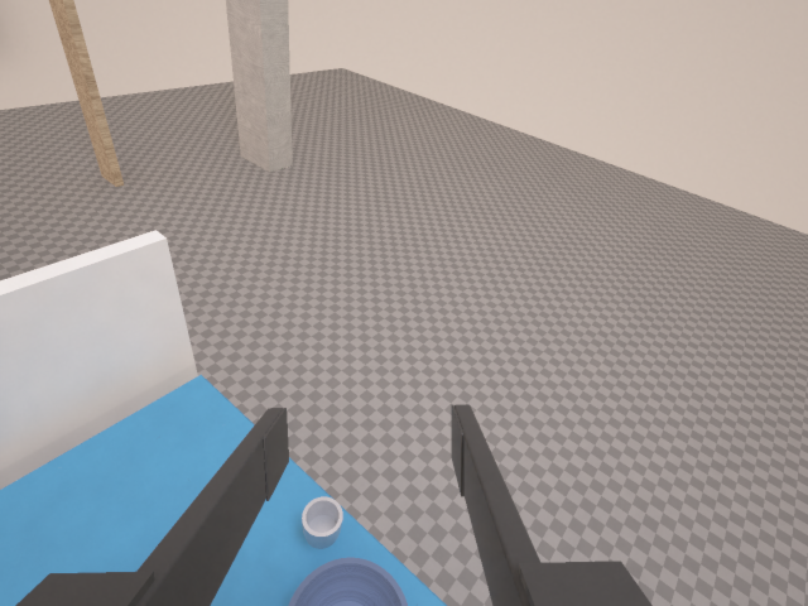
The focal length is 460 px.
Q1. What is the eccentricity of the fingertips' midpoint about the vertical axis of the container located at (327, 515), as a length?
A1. 114 mm

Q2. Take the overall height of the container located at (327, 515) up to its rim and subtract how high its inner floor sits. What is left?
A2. 25 mm

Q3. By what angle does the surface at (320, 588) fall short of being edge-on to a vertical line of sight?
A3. 35°

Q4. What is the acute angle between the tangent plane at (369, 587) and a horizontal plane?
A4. 52°

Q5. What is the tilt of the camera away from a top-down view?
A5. 51°

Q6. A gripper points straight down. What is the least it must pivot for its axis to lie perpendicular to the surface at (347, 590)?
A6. 49°

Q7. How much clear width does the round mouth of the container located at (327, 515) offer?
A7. 29 mm

